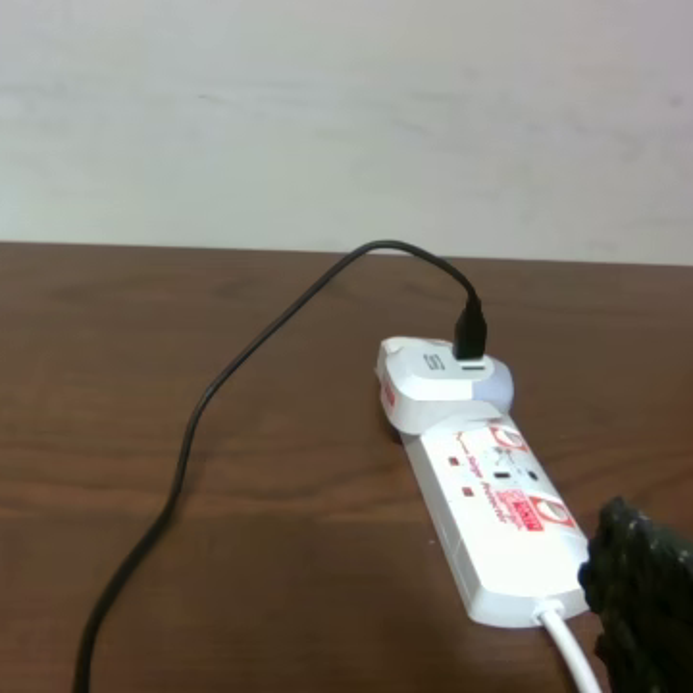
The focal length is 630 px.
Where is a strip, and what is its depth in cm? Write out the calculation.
Location: (489, 497)
Opposite edges: (439, 537), (557, 489)
Size in pixels = sqrt((557 - 439)**2 + (537 - 489)**2) = 127 px
True size ~ 6.6 cm
Distance from the camera = focal length * true size / size in pixels = 630 * 6.6 / 127 = 32.7 cm
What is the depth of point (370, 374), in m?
0.44
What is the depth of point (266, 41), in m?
0.53
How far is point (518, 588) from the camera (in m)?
0.27
